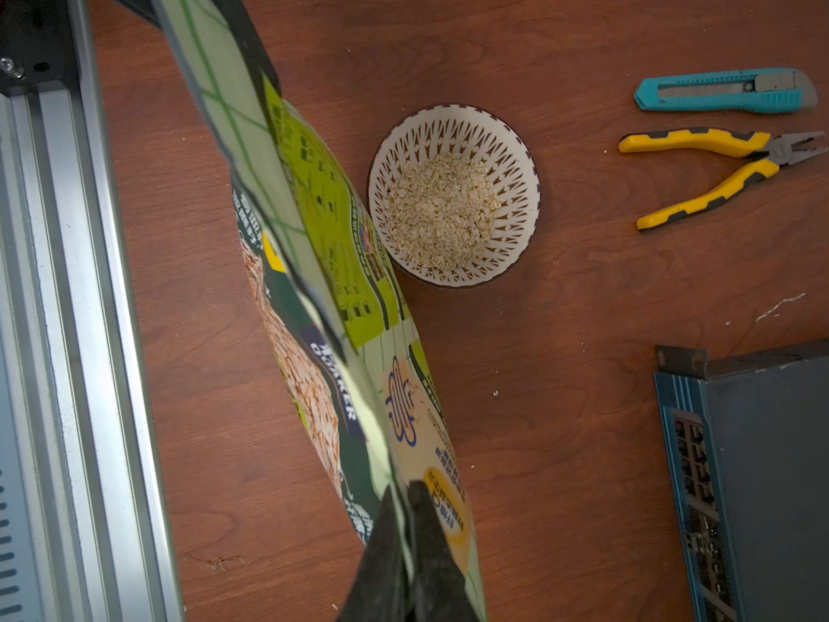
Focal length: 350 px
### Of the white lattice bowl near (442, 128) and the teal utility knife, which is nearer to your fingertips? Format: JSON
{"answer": "white lattice bowl"}

